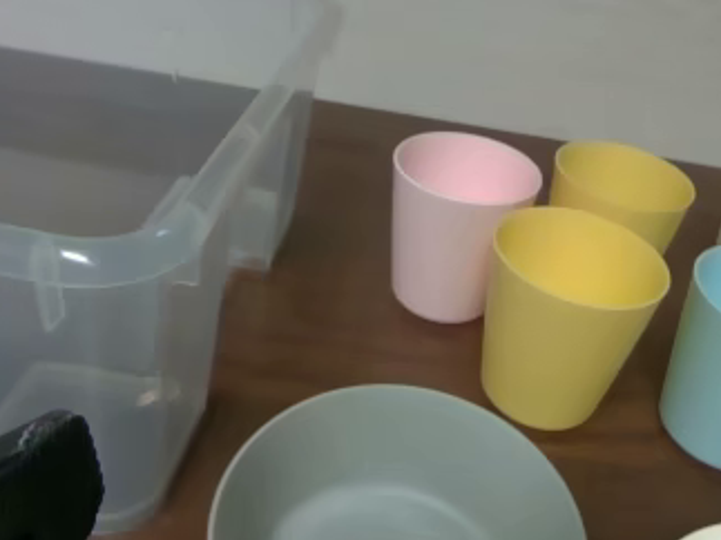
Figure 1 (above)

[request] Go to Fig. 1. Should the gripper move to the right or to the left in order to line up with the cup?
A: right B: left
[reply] A
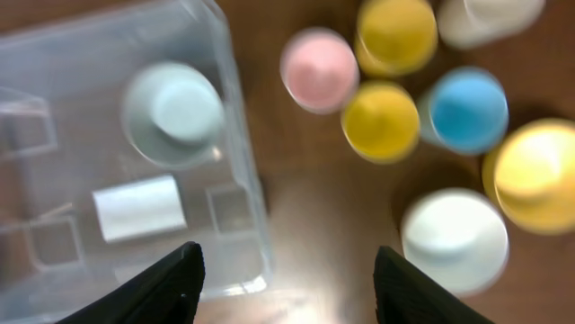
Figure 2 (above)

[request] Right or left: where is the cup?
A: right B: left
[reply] A
